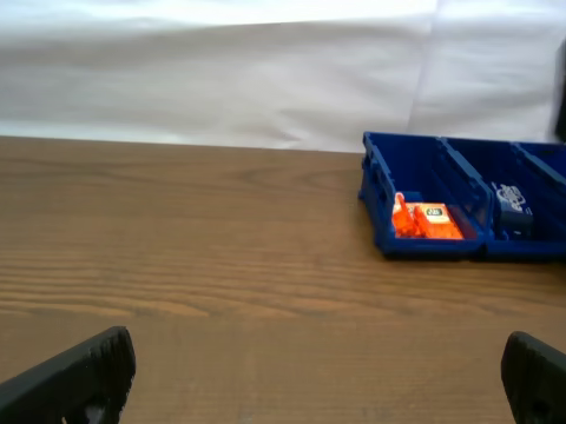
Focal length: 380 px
Measured from the camera, the spot at pixel (375,264) is thirty-eight centimetres away.
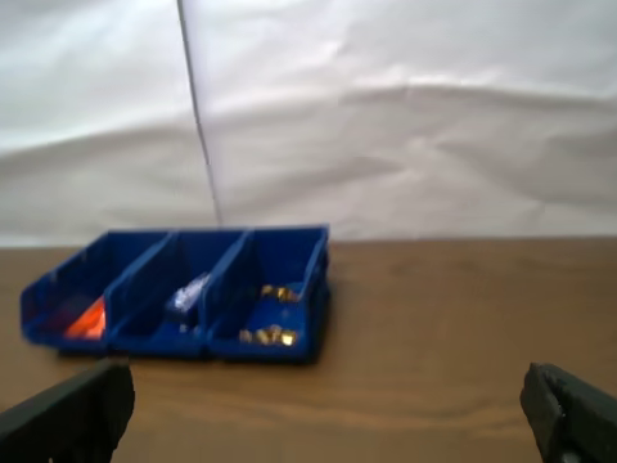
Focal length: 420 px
Measured from the camera, the spot at pixel (98,275) is fifty-three centimetres away.
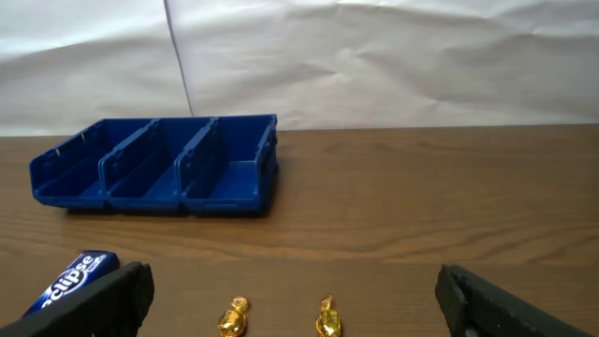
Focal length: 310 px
Measured from the camera, the spot at pixel (314,215) is thirty-eight centimetres away.
